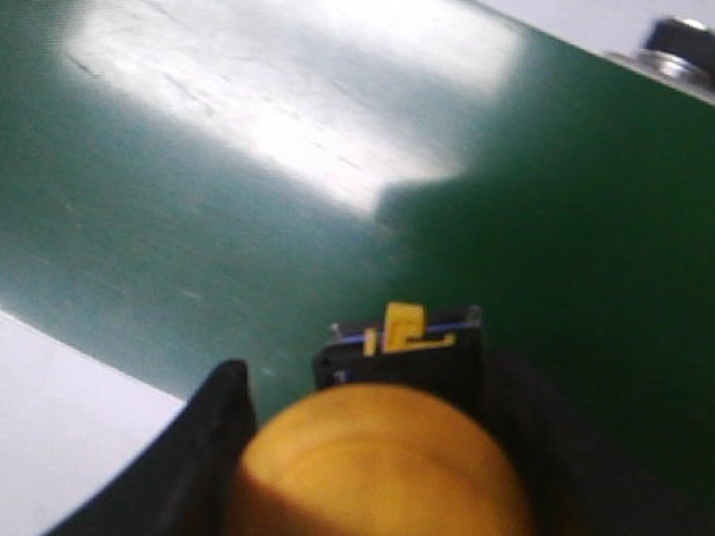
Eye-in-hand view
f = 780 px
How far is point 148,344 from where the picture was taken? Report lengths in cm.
24.2 cm
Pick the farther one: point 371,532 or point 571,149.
point 571,149
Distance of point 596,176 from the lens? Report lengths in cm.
22.2 cm
